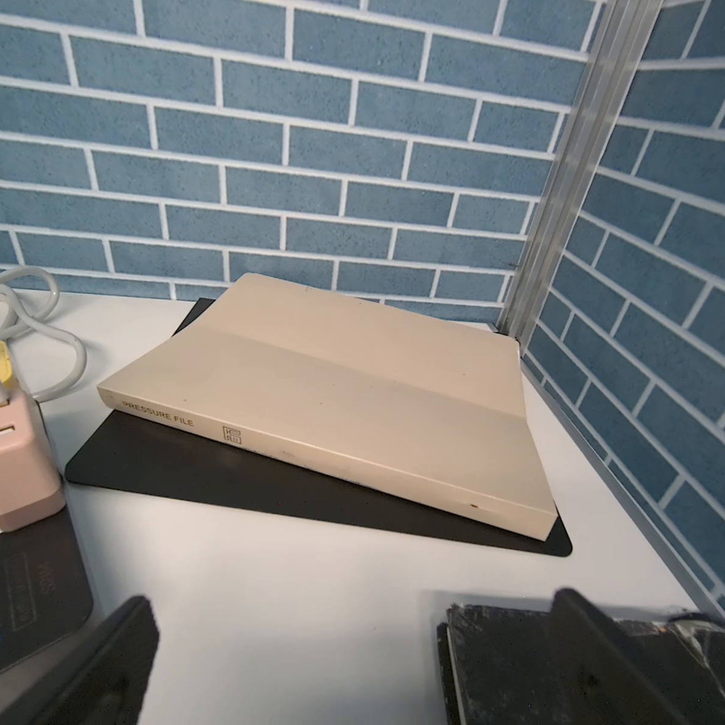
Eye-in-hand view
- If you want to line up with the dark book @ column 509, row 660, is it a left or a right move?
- right
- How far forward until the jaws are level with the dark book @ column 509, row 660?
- 4.2 centimetres
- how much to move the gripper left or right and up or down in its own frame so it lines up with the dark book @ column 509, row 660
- right by 7.2 centimetres, down by 9.2 centimetres
